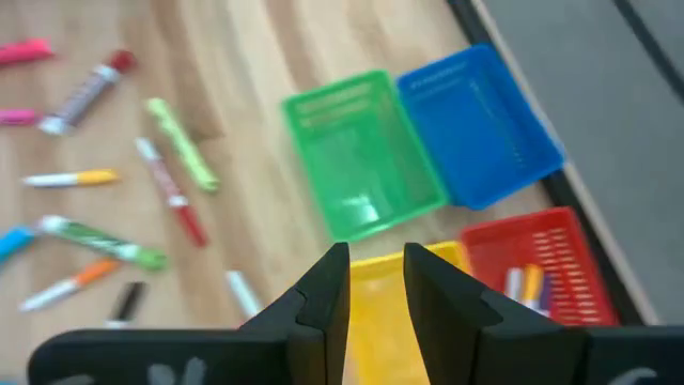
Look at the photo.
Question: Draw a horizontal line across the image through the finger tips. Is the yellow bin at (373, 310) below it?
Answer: Yes.

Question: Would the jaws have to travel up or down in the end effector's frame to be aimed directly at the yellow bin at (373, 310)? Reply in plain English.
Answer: In the gripper frame, pointing straight at the yellow bin at (373, 310) requires the gripper to move down.

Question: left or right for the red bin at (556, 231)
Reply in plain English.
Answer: Relative to the end effector, the red bin at (556, 231) falls on the right.

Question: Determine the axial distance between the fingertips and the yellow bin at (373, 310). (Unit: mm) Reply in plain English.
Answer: Along the gripper's pointing direction, the yellow bin at (373, 310) lies ahead of the fingertips by 184 millimeters.

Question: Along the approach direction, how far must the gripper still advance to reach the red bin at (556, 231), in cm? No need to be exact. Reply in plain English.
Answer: The red bin at (556, 231) lies ahead of the gripper tips, along the gripper axis, by 21 centimeters.

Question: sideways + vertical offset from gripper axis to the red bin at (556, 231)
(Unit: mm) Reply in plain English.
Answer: The in-plane displacement from the gripper axis to the red bin at (556, 231) amounts to 198 millimeters right and 96 millimeters down.

